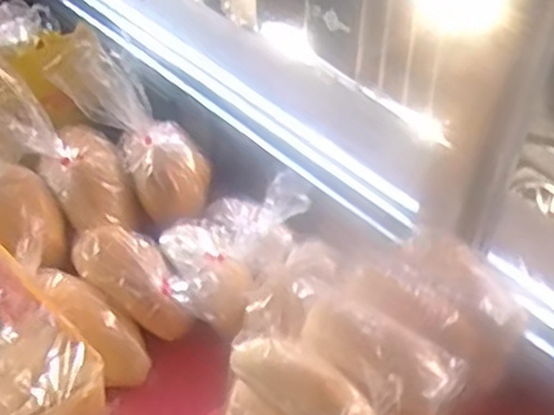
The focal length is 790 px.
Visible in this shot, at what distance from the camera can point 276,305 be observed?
1.996 feet

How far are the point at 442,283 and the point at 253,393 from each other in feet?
0.61

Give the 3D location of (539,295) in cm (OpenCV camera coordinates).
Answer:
(22.5, 7.6, 66.7)

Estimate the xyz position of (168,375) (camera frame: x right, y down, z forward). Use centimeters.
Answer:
(-10.7, 16.8, 78.0)

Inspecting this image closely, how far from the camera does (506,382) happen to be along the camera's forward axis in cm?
66.6

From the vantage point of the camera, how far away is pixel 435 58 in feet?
7.47

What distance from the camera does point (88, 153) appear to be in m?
0.84

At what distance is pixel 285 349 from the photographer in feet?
1.93

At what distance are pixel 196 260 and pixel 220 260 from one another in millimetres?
28

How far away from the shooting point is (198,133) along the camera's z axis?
0.99 meters

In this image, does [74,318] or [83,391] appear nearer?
[83,391]

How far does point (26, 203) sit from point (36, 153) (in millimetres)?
53

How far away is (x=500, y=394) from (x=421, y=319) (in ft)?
0.35

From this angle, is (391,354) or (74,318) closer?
(391,354)

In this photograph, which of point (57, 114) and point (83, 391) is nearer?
point (83, 391)

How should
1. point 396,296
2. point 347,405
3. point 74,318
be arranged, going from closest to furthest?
1. point 347,405
2. point 396,296
3. point 74,318

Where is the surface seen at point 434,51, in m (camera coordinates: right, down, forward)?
(0.457, -0.453, 2.296)

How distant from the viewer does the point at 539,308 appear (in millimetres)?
659

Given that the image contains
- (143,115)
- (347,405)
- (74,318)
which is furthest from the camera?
(143,115)

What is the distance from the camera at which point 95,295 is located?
2.453ft

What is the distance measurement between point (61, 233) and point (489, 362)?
0.45 m

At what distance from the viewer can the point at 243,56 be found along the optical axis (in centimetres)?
123.5

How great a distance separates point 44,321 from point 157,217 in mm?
235
